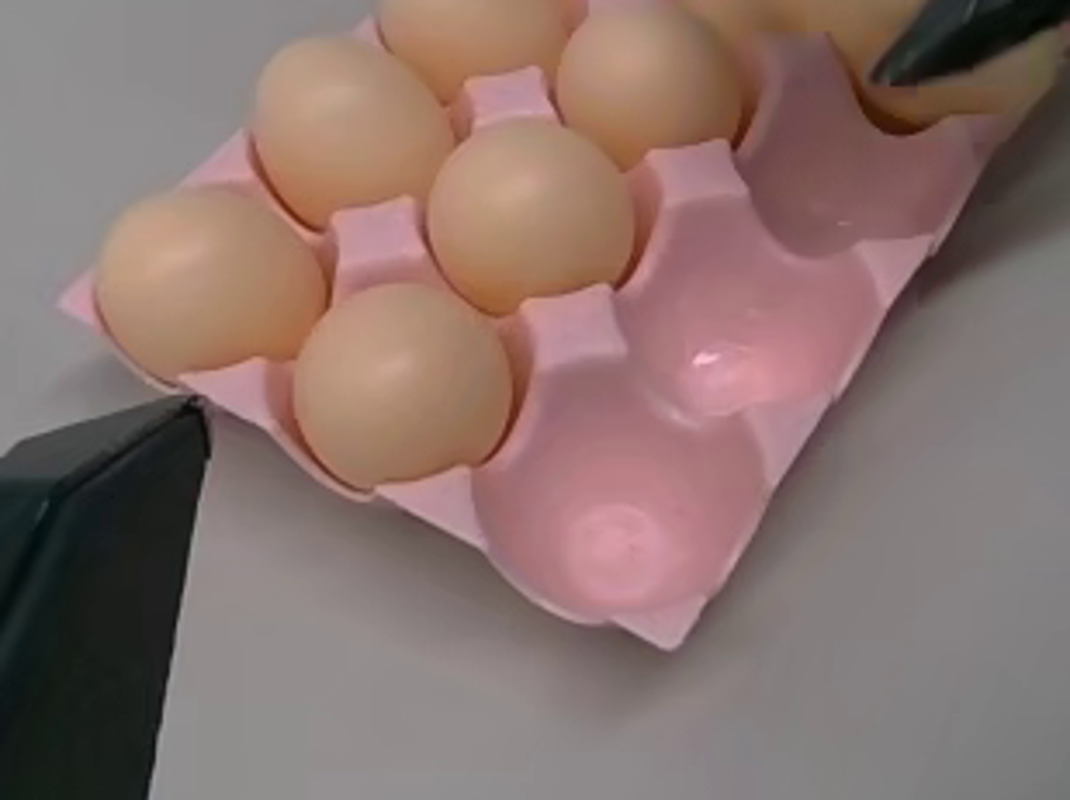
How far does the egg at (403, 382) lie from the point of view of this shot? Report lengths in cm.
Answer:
22.4
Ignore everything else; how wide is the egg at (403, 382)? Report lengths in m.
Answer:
0.036
